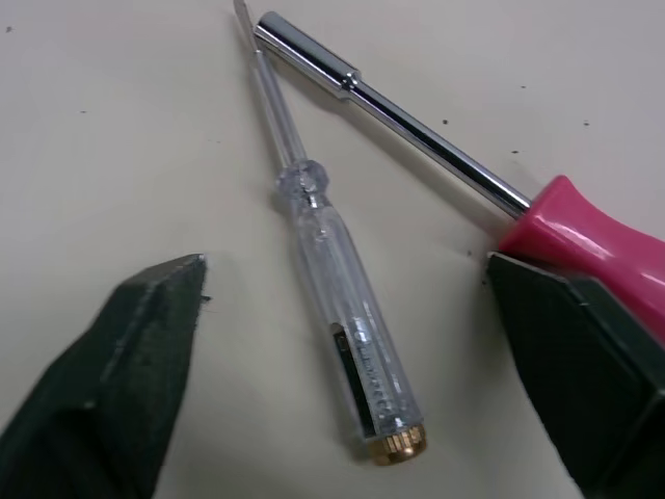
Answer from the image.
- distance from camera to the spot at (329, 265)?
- 10 centimeters
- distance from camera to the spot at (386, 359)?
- 9 centimeters
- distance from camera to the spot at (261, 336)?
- 9 centimeters
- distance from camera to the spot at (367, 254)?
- 10 centimeters
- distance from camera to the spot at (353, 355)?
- 9 centimeters
